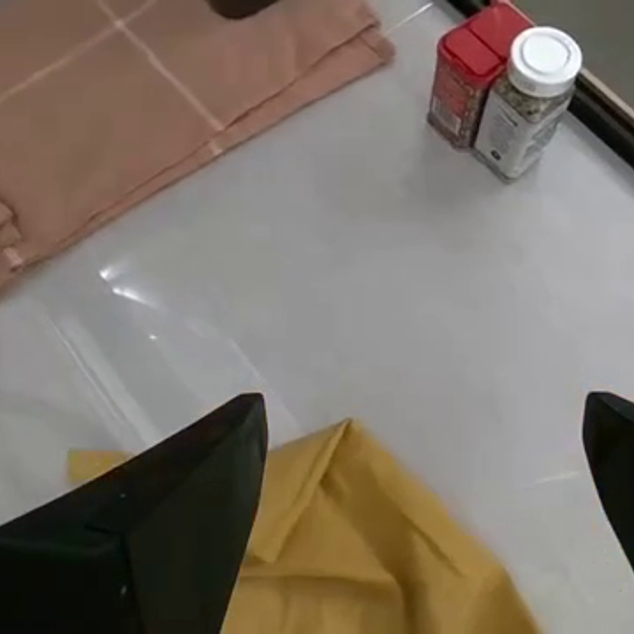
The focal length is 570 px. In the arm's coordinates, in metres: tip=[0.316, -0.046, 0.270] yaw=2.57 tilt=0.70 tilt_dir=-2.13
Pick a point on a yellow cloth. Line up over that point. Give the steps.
Yellow cloth: at (363, 564)
Where the gripper would land: (400, 491)
Offset right in the image ≈ -0.023 m
Offset up in the image ≈ -0.042 m
Image right, in the arm's axes = (cos(yaw), sin(yaw)) = (cos(2.57), sin(2.57)) = (-0.841, 0.541)
Image up, in the arm's axes = (-sin(yaw), cos(yaw)) = (-0.541, -0.841)
Move = offset right × image right + offset up × image up = -0.023 × (-0.841, 0.541) + (-0.042) × (-0.541, -0.841) = (0.042, 0.023) m
New position = tip + move = (0.316, -0.046) + (0.042, 0.023) = (0.358, -0.023) m
Length of the move = √(0.042² + 0.023²) = 0.048 m
Lined up already (within 0.02 m)? 0.048 ≥ 0.02, so no
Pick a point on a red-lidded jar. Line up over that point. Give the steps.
Red-lidded jar: at (474, 46)
Where the gripper would land: (400, 491)
Offset right in the image ≈ 0.052 m
Offset up in the image ≈ 0.285 m
Image right, in the arm's axes = (cos(yaw), sin(yaw)) = (cos(2.57), sin(2.57)) = (-0.841, 0.541)
Image up, in the arm's axes = (-sin(yaw), cos(yaw)) = (-0.541, -0.841)
Move = offset right × image right + offset up × image up = 0.052 × (-0.841, 0.541) + 0.285 × (-0.541, -0.841) = (-0.198, -0.212) m
New position = tip + move = (0.316, -0.046) + (-0.198, -0.212) = (0.118, -0.258) m
Length of the move = √((-0.198)² + (-0.212)²) = 0.290 m
Lined up already (within 0.02 m)? 0.290 ≥ 0.02, so no
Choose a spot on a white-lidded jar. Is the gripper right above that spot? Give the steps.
White-lidded jar: at (532, 90)
Where the gripper would land: (400, 491)
Offset right in the image ≈ 0.083 m
Offset up in the image ≈ 0.234 m
Image right, in the arm's axes = (cos(yaw), sin(yaw)) = (cos(2.57), sin(2.57)) = (-0.841, 0.541)
Image up, in the arm's axes = (-sin(yaw), cos(yaw)) = (-0.541, -0.841)
Move = offset right × image right + offset up × image up = 0.083 × (-0.841, 0.541) + 0.234 × (-0.541, -0.841) = (-0.196, -0.152) m
New position = tip + move = (0.316, -0.046) + (-0.196, -0.152) = (0.120, -0.198) m
Length of the move = √((-0.196)² + (-0.152)²) = 0.248 m
Lined up (within 0.02 m)? 0.248 ≥ 0.02, so no
